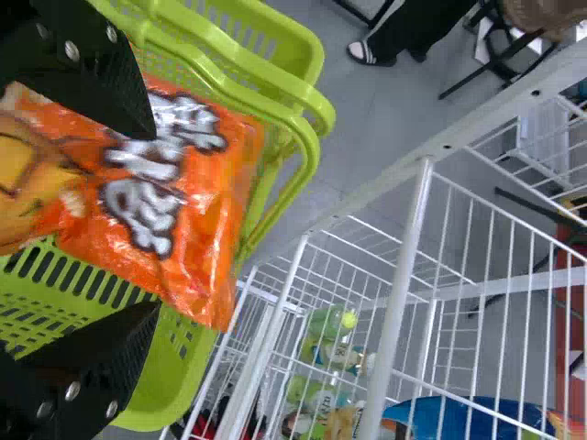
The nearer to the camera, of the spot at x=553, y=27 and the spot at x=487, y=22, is the spot at x=553, y=27.
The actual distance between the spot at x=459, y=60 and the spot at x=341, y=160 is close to 1.10 meters.
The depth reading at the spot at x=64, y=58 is 0.10 meters.
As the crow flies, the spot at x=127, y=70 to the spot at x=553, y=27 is 1.94 meters.
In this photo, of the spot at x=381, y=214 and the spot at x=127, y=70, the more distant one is the spot at x=381, y=214.
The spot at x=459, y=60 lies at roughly 2.01 meters from the camera.
